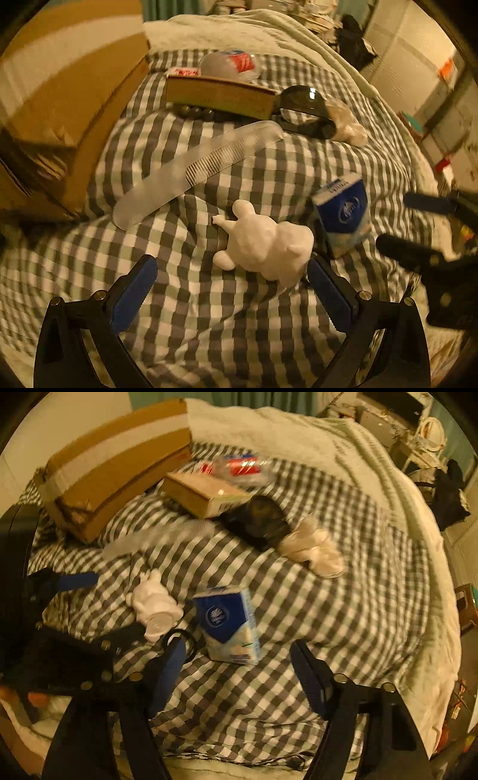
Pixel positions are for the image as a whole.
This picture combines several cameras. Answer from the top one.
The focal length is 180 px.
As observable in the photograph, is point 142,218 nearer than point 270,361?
No

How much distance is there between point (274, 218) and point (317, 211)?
37mm

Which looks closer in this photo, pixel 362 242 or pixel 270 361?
pixel 270 361

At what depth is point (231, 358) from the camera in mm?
96

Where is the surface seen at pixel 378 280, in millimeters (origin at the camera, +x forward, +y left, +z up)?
(123, -139, -72)

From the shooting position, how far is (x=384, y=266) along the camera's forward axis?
0.129m

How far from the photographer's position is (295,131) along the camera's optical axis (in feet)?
0.564

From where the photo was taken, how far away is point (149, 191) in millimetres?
131

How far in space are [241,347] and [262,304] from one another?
3.9cm

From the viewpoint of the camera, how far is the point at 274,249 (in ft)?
0.376

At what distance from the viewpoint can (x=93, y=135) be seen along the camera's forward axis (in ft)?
0.364

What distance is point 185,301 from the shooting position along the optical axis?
0.376 feet

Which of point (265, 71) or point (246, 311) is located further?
point (265, 71)

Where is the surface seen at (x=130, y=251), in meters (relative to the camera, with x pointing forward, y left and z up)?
(0.114, 0.073, -0.033)

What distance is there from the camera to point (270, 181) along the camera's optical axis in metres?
0.147

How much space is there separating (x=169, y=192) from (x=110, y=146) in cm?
7.2

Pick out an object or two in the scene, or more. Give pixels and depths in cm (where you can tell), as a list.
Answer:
- red-labelled bottle (230, 64): 17.7 cm
- blue tissue pack (344, 218): 13.4 cm
- small brown carton (221, 95): 14.5 cm
- cardboard box (66, 90)
- translucent comb (194, 170): 13.6 cm
- crumpled white wad (347, 125): 17.8 cm

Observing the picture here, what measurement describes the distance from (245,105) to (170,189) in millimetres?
98
